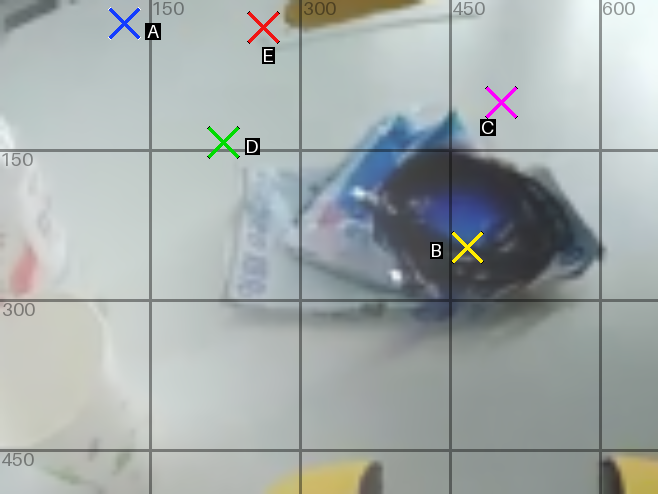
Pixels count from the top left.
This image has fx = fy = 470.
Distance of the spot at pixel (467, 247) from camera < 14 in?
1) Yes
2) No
1
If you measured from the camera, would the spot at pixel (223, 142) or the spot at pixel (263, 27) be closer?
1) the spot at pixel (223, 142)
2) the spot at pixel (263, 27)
1
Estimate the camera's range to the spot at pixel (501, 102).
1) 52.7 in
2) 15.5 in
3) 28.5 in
2
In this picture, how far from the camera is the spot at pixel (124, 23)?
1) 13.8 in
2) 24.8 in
2
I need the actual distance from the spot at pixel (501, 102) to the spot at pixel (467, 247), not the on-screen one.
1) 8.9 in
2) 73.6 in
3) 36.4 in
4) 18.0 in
1
